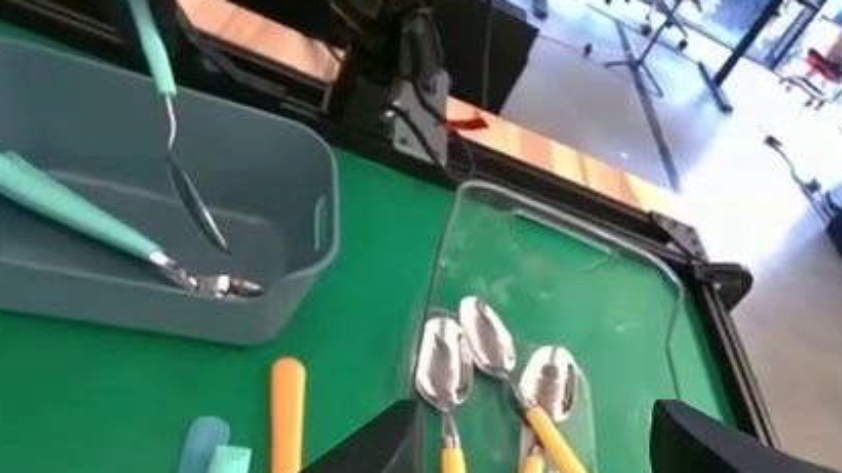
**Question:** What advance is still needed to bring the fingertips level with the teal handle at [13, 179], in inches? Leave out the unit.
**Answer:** 10.7

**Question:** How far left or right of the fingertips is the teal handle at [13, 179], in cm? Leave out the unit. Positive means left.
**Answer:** 27.4

